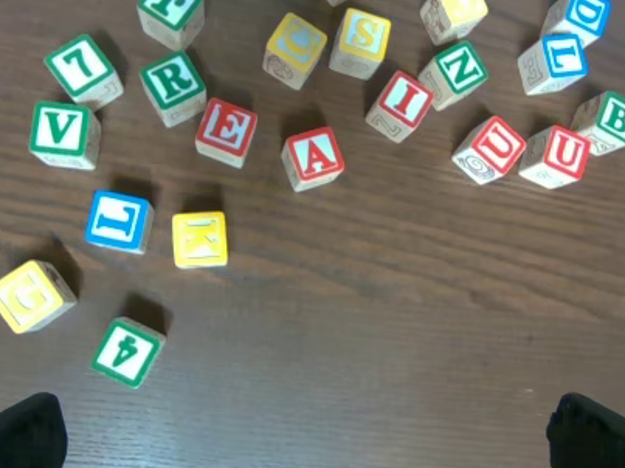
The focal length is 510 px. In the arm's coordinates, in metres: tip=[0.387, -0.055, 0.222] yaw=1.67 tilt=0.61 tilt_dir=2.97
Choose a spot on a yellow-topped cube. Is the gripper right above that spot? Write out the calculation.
Yellow-topped cube: at (293, 50)
Where the gripper would land: (234, 345)
Error right in the image ≈ 0.029 m
Error up in the image ≈ 0.183 m
Image right, in the arm's axes = (cos(yaw), sin(yaw)) = (cos(1.67), sin(1.67)) = (-0.099, 0.995)
Image up, in the arm's axes = (-sin(yaw), cos(yaw)) = (-0.995, -0.099)
Move = error right × image right + error up × image up = 0.029 × (-0.099, 0.995) + 0.183 × (-0.995, -0.099) = (-0.185, 0.011) m
Target = tip + move = (0.387, -0.055) + (-0.185, 0.011) = (0.202, -0.044) m
Length of the move = √((-0.185)² + 0.011²) = 0.185 m
Lined up (within 0.02 m)? 0.185 ≥ 0.02, so no
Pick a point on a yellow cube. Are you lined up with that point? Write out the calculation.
Yellow cube: at (200, 227)
Where the gripper would land: (234, 345)
Error right in the image ≈ -0.023 m
Error up in the image ≈ 0.070 m
Image right, in the arm's axes = (cos(yaw), sin(yaw)) = (cos(1.67), sin(1.67)) = (-0.099, 0.995)
Image up, in the arm's axes = (-sin(yaw), cos(yaw)) = (-0.995, -0.099)
Move = error right × image right + error up × image up = -0.023 × (-0.099, 0.995) + 0.070 × (-0.995, -0.099) = (-0.067, -0.030) m
Target = tip + move = (0.387, -0.055) + (-0.067, -0.030) = (0.320, -0.085) m
Length of the move = √((-0.067)² + (-0.030)²) = 0.073 m
Lined up (within 0.02 m)? 0.073 ≥ 0.02, so no
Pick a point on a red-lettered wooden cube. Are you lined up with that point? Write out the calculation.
Red-lettered wooden cube: at (400, 107)
Where the gripper would land: (234, 345)
Error right in the image ≈ 0.098 m
Error up in the image ≈ 0.151 m
Image right, in the arm's axes = (cos(yaw), sin(yaw)) = (cos(1.67), sin(1.67)) = (-0.099, 0.995)
Image up, in the arm's axes = (-sin(yaw), cos(yaw)) = (-0.995, -0.099)
Move = error right × image right + error up × image up = 0.098 × (-0.099, 0.995) + 0.151 × (-0.995, -0.099) = (-0.160, 0.083) m
Target = tip + move = (0.387, -0.055) + (-0.160, 0.083) = (0.227, 0.028) m
Length of the move = √((-0.160)² + 0.083²) = 0.180 m
Lined up (within 0.02 m)? 0.180 ≥ 0.02, so no
